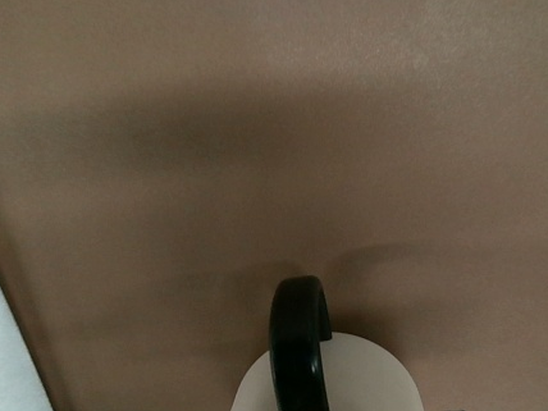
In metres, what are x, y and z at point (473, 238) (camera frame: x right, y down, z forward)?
(0.083, 0.014, 0.199)

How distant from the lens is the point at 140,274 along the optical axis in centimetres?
22.2

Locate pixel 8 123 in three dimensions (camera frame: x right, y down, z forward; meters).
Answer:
(-0.104, -0.032, 0.211)

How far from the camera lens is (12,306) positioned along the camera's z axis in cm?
23.0

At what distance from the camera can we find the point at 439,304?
208 mm

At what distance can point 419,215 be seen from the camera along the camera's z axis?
7.88 inches

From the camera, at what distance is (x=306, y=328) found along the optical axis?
0.480ft

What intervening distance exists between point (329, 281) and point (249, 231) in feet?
0.133

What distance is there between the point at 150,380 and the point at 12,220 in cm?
9.3

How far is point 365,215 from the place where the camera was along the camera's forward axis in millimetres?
203

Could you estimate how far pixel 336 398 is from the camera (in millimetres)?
160

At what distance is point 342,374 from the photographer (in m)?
0.176

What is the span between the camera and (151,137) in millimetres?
206

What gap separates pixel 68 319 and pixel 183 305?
0.053 metres

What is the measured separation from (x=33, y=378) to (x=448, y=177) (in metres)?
0.206

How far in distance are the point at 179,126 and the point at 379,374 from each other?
125 mm

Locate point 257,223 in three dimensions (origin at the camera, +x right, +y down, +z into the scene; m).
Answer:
(-0.006, 0.008, 0.210)
